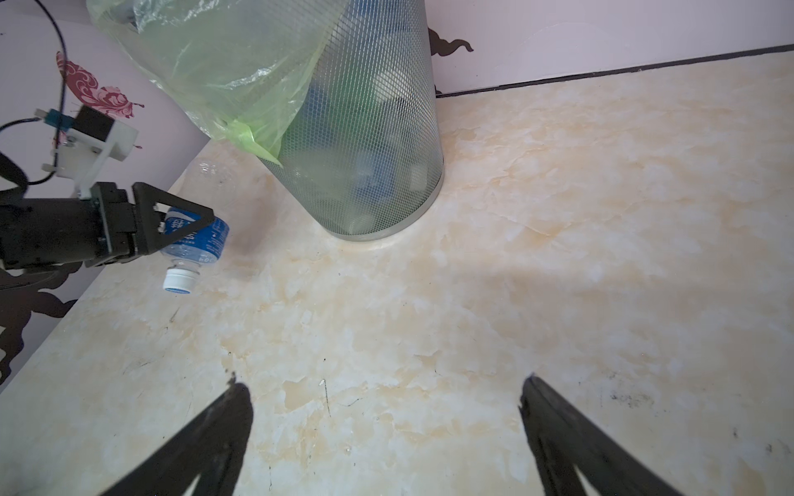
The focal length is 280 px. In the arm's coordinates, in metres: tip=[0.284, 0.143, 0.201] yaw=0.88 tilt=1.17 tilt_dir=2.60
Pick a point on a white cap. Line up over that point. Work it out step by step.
White cap: pixel (180, 277)
Spot straight below the gripper: (454, 442)
Error right in the picture ≈ -0.267 m
Error up in the picture ≈ 0.143 m
Picture right, in the arm's axes = (cos(yaw), sin(yaw)) = (cos(0.88), sin(0.88)) = (0.637, 0.771)
Picture up, in the arm's axes = (-sin(yaw), cos(yaw)) = (-0.771, 0.637)
Move = error right · picture right + error up · picture up = -0.267 · (0.637, 0.771) + 0.143 · (-0.771, 0.637) = (-0.280, -0.115) m
Goal = tip + move = (0.284, 0.143) + (-0.280, -0.115) = (0.004, 0.028) m
Length of the move = √((-0.280)² + (-0.115)²) = 0.303 m
Lined up to begin with (within 0.02 m)? 0.303 ≥ 0.02, so no
